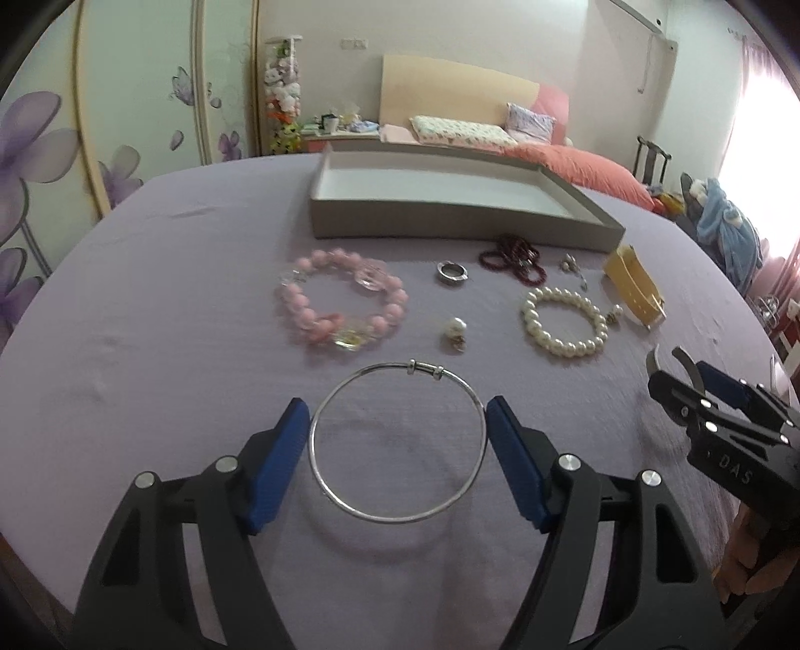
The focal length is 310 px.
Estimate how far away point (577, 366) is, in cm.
17.1
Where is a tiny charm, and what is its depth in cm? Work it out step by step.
Pixel: (456, 328)
Endpoints: (454, 347), (456, 317)
Size in pixels = sqrt((456 - 454)**2 + (347 - 317)**2) = 30 px
Real size ~ 1.7 cm
Distance = focal length * real size / size in pixels = 310 * 1.7 / 30 = 17.6 cm
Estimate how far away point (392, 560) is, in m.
0.094
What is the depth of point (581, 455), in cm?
12.8
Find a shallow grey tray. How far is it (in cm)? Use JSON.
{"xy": [370, 188], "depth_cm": 32.0}
